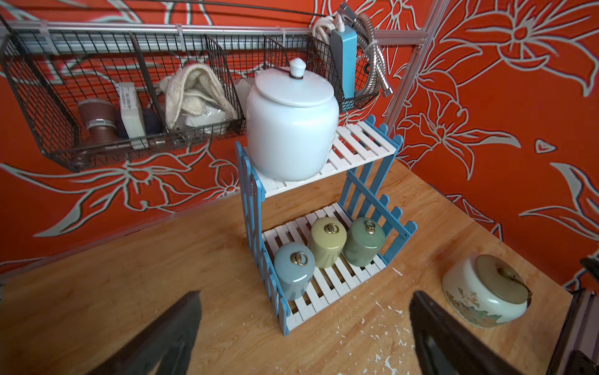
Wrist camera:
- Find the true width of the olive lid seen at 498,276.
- about 0.067 m
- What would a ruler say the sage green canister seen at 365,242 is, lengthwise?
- about 0.109 m
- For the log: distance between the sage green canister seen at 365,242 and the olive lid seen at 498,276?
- about 0.278 m
